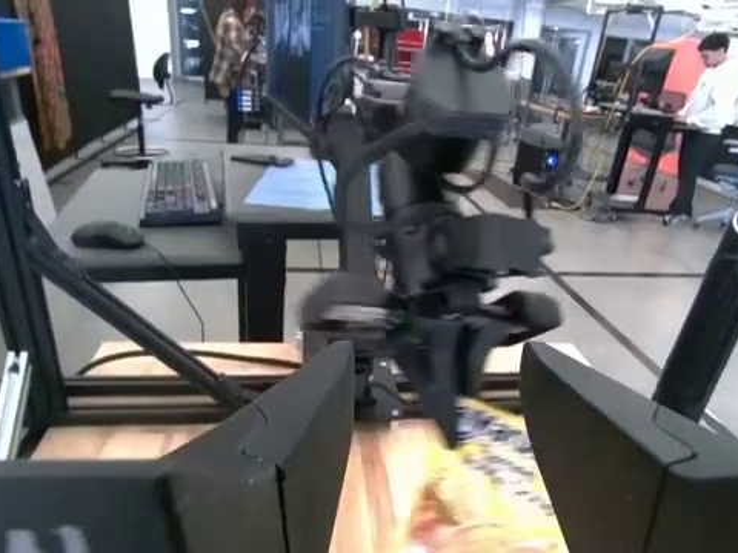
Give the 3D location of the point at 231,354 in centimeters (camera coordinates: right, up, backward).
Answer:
(-20.1, -11.4, -73.8)

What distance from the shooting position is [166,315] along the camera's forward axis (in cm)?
221.4

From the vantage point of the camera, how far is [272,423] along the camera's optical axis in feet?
0.226

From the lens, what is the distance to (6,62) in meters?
2.267

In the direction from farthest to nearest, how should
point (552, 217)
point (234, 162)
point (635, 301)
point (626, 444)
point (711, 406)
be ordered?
point (552, 217), point (635, 301), point (711, 406), point (234, 162), point (626, 444)

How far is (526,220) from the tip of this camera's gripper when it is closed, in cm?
22.1

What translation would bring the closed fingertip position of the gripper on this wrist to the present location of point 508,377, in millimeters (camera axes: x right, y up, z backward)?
(193, -132, -626)

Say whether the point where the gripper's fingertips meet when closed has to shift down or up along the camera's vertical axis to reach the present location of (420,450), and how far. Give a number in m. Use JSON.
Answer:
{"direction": "down", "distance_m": 0.198}

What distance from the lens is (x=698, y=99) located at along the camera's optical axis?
3.854 m

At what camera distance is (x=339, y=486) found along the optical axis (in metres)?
0.092

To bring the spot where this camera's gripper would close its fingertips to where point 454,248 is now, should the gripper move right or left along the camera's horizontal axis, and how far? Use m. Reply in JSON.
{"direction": "right", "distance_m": 0.038}

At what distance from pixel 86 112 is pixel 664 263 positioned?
444.9 centimetres

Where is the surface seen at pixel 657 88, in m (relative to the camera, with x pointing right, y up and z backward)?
(2.403, 1.571, -4.005)

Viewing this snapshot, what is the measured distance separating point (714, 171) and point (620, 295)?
7.171 feet

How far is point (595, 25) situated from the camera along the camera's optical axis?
4.516 meters

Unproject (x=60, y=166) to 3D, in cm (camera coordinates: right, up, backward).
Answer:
(-213.1, 76.1, -351.9)

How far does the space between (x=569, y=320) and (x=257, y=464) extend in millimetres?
2831

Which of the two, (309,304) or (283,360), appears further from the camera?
(283,360)

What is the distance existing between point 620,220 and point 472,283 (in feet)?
15.357

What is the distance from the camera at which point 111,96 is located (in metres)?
3.824

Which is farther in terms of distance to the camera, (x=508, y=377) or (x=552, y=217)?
(x=552, y=217)

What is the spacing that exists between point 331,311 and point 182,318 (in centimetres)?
207.4

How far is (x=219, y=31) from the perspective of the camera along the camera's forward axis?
4.914 m

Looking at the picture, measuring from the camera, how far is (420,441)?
627 mm

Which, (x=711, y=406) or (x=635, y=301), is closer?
(x=711, y=406)

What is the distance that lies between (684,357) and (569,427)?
157.1 centimetres

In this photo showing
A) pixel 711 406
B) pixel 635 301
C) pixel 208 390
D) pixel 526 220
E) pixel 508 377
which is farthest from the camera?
pixel 635 301
